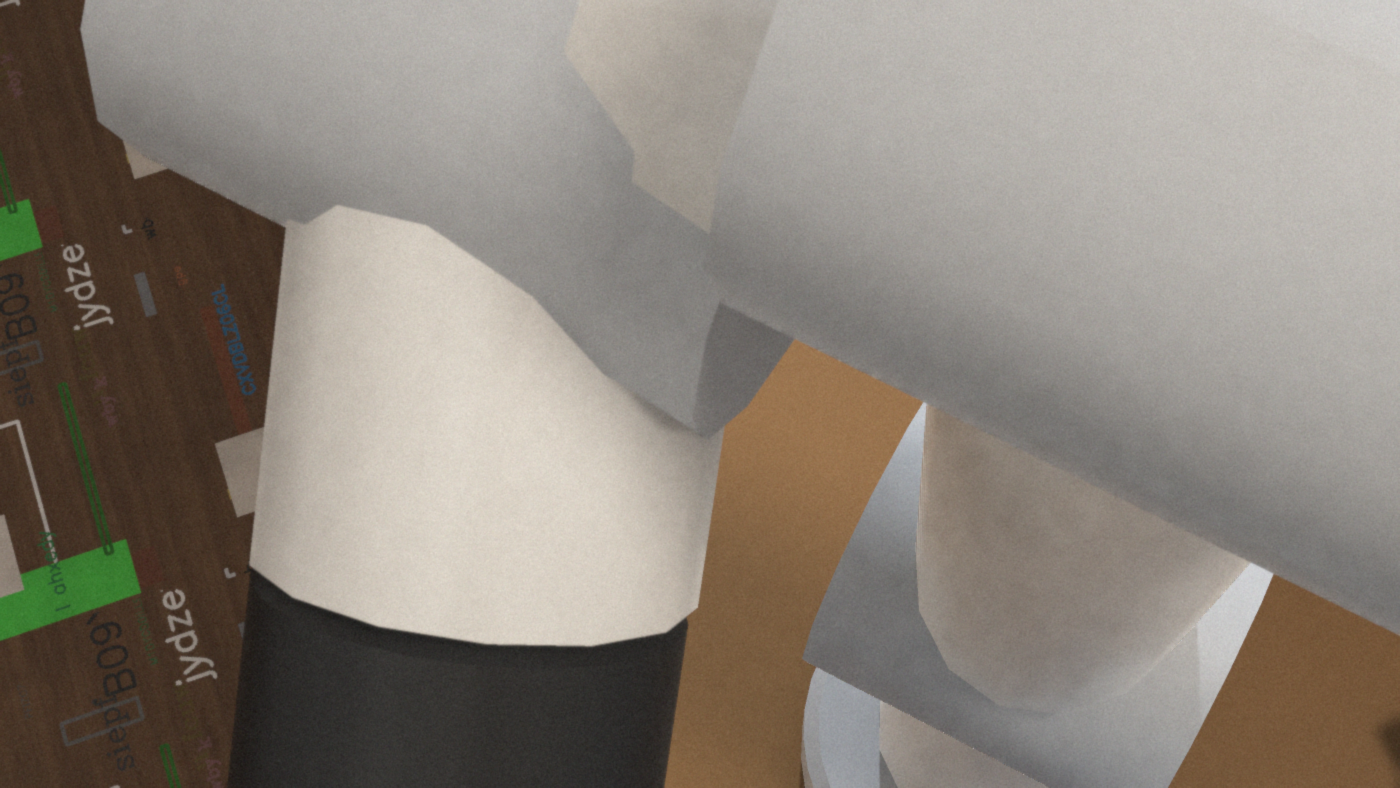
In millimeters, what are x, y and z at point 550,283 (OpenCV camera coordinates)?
(-16, -12, 260)

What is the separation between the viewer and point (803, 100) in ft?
0.691

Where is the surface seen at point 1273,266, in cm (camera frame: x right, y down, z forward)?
(4.9, -1.1, 20.1)

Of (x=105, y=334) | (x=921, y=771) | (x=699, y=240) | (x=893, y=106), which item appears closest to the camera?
(x=893, y=106)

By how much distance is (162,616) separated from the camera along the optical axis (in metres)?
1.437

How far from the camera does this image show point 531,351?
265 mm

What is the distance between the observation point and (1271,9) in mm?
199

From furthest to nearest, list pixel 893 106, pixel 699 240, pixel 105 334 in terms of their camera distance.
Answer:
pixel 105 334, pixel 699 240, pixel 893 106

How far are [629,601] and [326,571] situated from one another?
0.117 feet

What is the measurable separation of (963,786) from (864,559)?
120 mm

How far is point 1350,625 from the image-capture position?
690mm

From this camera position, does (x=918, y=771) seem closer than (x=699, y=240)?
No

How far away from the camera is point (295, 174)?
268 mm

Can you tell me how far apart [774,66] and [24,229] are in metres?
1.391

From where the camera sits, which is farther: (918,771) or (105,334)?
(105,334)

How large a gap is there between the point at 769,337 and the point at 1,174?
1341 mm

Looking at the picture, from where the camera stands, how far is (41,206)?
153.3 cm

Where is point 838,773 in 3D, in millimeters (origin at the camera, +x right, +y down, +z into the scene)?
(38, 103, 642)

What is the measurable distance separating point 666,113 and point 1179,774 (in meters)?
0.476

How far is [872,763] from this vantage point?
64.3cm

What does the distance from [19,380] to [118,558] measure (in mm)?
137

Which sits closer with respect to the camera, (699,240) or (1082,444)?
(1082,444)

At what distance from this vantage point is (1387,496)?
0.677ft
